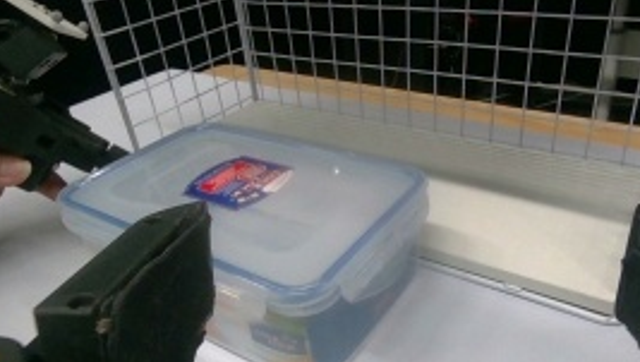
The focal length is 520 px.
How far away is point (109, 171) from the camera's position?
0.336 metres

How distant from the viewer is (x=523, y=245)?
308 millimetres

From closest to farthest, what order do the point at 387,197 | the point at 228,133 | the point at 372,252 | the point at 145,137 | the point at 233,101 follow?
the point at 372,252, the point at 387,197, the point at 228,133, the point at 145,137, the point at 233,101

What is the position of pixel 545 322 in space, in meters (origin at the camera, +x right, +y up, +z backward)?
(0.123, -0.077, -0.271)

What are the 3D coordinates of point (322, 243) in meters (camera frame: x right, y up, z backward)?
(0.002, -0.029, -0.245)

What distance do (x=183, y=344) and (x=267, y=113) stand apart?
1.523ft

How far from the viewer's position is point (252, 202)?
0.917 feet

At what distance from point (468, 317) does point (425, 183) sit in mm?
79

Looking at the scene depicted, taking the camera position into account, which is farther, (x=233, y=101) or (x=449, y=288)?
(x=233, y=101)

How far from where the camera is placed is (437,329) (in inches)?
10.89

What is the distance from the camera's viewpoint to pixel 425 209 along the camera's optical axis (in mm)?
285

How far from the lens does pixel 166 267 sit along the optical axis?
0.261 feet

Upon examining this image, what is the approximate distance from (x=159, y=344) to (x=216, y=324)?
0.199 m

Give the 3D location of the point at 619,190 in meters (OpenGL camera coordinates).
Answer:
(0.208, -0.006, -0.345)

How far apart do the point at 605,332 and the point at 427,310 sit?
0.094 meters

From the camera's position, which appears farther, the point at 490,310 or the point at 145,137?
the point at 145,137

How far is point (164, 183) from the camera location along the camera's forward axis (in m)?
0.314

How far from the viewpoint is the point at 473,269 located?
30.4 cm

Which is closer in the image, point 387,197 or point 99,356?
point 99,356

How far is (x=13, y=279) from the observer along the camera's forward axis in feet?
1.190

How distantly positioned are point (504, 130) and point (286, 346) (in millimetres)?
316

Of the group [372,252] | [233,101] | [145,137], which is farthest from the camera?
[233,101]

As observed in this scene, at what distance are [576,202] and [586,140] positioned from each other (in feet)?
0.382
